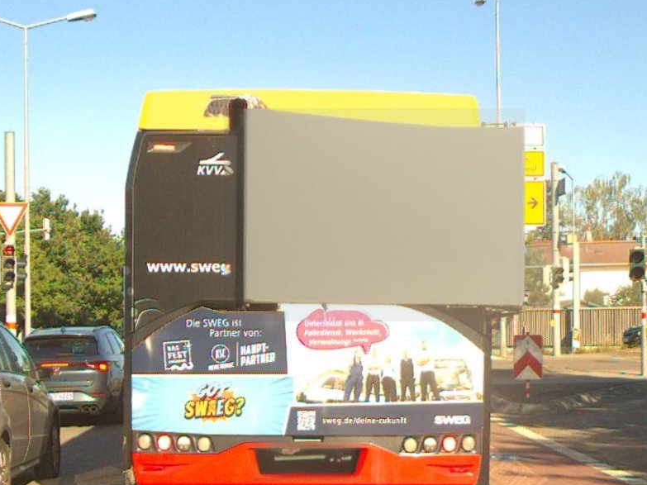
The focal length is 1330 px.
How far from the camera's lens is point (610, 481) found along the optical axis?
13.0 metres

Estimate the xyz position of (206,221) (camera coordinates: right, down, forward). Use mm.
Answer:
(-780, -135, 8974)

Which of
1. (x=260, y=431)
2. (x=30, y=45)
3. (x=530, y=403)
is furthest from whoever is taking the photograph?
(x=30, y=45)

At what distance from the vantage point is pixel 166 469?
902cm

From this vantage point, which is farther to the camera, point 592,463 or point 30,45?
point 30,45

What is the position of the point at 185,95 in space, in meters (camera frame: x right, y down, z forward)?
(-0.95, -0.96, 9.22)

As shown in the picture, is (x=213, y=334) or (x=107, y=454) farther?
(x=107, y=454)

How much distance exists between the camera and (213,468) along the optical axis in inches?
354

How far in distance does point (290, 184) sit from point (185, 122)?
0.83 meters

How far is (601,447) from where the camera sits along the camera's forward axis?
1652cm

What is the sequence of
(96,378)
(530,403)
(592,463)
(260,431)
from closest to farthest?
(260,431) → (592,463) → (96,378) → (530,403)

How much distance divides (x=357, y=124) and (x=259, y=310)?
4.52ft

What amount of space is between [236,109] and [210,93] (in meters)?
0.22

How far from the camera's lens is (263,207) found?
907 cm

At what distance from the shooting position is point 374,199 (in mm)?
9014

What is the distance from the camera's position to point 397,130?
9.16m

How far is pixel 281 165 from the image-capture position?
29.8 feet

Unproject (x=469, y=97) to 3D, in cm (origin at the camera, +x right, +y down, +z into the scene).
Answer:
(101, -95, 931)

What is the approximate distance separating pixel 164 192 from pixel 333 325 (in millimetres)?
1440

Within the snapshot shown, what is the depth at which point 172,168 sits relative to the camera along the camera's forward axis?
29.9 ft

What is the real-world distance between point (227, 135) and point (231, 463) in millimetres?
2112

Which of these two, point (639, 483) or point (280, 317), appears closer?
point (280, 317)

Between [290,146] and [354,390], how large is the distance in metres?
1.63
